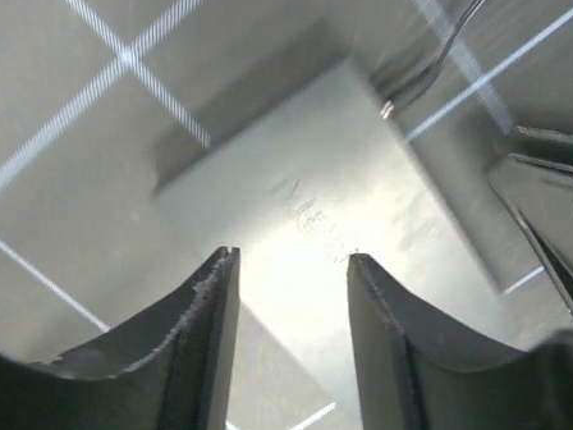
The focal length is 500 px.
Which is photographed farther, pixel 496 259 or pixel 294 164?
pixel 496 259

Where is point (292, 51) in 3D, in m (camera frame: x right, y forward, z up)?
(0.003, 0.208, 0.068)

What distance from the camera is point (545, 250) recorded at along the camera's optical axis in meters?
0.20

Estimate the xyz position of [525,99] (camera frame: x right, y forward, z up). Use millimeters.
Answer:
(107, 219, 52)

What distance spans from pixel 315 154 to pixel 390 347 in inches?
5.72

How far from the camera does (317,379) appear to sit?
273 millimetres

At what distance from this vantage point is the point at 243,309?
260 millimetres

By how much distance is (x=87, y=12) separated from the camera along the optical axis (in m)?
0.20

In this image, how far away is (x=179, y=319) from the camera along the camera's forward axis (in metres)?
0.09

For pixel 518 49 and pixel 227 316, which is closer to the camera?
pixel 227 316

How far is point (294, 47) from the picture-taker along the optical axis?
20.7 centimetres

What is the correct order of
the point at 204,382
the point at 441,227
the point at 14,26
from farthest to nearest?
the point at 441,227
the point at 14,26
the point at 204,382

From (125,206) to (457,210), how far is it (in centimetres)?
15.7

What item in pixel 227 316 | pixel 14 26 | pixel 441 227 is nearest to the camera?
pixel 227 316

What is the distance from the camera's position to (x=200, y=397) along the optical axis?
9.0cm

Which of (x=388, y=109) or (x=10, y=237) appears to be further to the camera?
(x=10, y=237)

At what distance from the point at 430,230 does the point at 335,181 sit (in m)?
0.05

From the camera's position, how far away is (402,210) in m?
0.23

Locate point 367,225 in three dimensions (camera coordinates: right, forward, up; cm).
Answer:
(3.7, 22.8, -0.5)

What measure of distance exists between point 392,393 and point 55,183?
19.6cm

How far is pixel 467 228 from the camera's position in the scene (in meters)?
0.24

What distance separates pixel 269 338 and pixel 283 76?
0.448 ft
